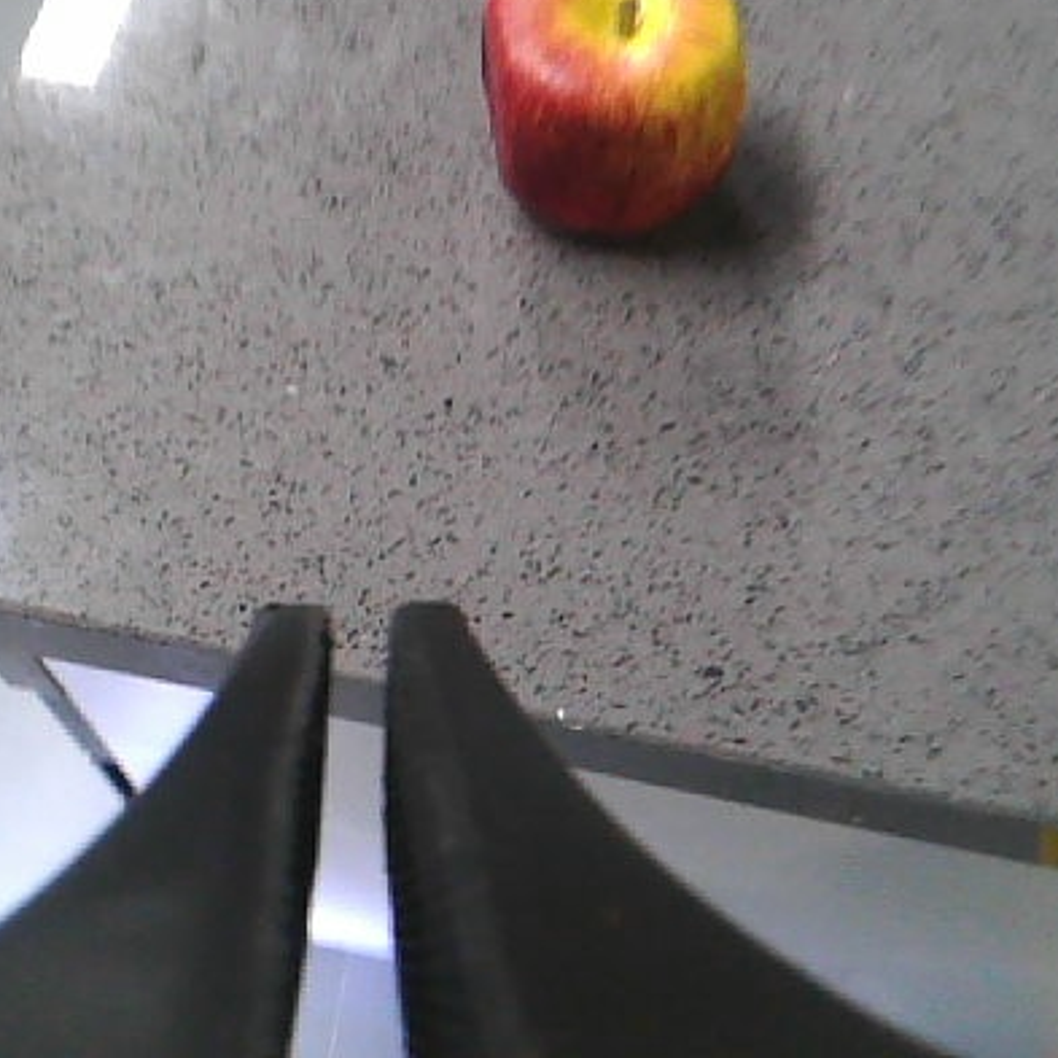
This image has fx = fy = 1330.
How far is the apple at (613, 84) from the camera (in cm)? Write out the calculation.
Physical size ≈ 6.2 cm
Opposite edges: (489, 100), (745, 68)
Apparent size = √((745 − 489)² + (100 − 68)²) = 258 px
Distance = focal length × physical size / apparent size = 1330 × 6.2 / 258 = 32.0 cm
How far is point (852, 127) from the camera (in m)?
0.391
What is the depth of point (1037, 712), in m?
0.304
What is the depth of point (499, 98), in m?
0.333
